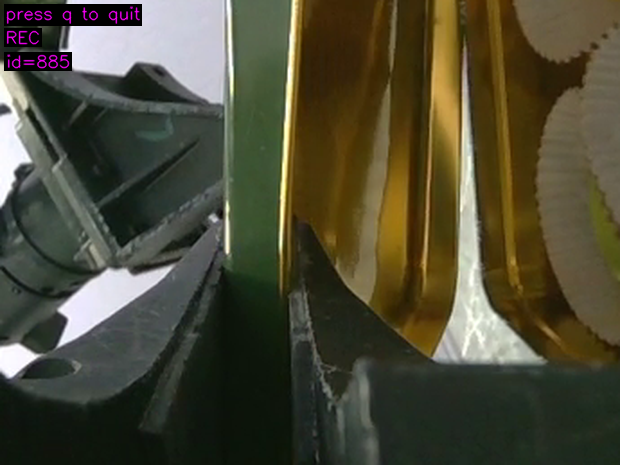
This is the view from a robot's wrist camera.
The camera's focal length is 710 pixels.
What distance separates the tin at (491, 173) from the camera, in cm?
26.7
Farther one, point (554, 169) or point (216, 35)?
point (216, 35)
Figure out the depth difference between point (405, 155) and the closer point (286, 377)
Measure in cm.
10.1
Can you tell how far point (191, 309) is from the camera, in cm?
9.8
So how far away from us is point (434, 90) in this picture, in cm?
22.4
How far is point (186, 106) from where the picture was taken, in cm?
27.9
